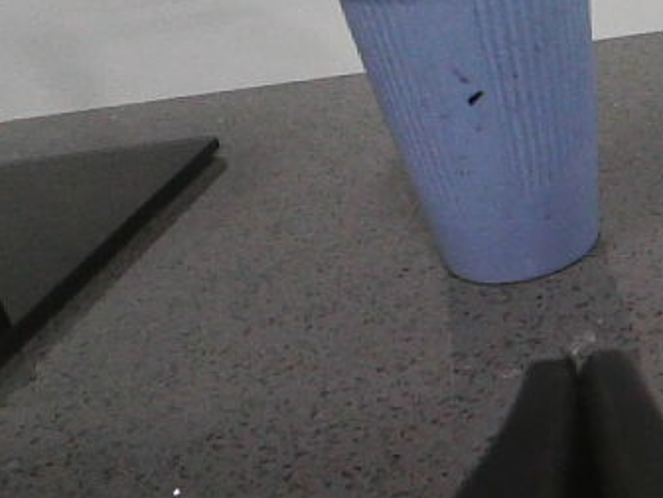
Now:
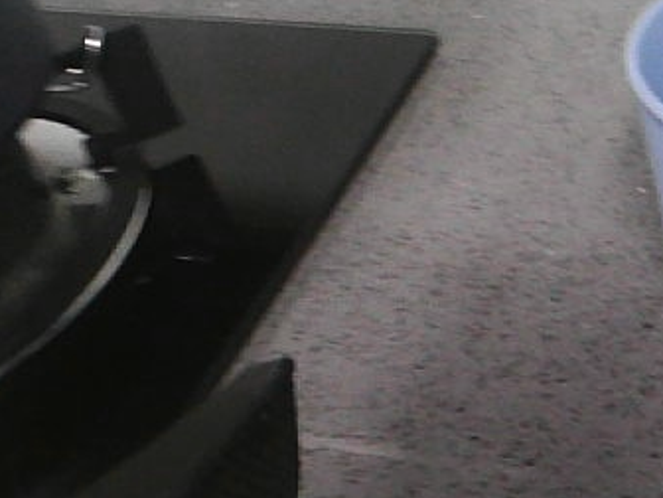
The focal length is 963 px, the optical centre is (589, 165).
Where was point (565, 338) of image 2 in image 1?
[329, 291]
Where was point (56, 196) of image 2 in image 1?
out of view
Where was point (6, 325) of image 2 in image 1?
out of view
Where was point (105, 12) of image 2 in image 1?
out of view
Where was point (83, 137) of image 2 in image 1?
out of view
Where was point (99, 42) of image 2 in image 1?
out of view
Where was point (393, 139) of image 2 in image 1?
[174, 210]
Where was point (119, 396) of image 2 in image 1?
out of view
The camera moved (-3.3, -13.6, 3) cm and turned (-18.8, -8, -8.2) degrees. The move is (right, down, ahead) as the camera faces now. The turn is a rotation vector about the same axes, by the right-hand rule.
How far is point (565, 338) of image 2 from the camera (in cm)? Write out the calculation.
Match in image 1: (329, 291)
Lens distortion: small
Corrected for the turn = (329, 291) rotated by (18.8, 8, 8.2) degrees = (474, -56)
Shift in y = -56 − 338 = -394 px
Pixels from centre = -56 − 165 = -221 px
Depth = (focal length × move down − pixels from centre × move ahead) ÷ shift = (963 × (-13.6) − (-221) × 3) ÷ (-394) = (-13096.8 − (-663)) ÷ (-394) = -12433.8 ÷ (-394) = 31.6 cm
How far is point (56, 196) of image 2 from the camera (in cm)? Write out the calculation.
Match in image 1: out of view, so can't triangulate
Estimated depth ≈ 37.4 cm
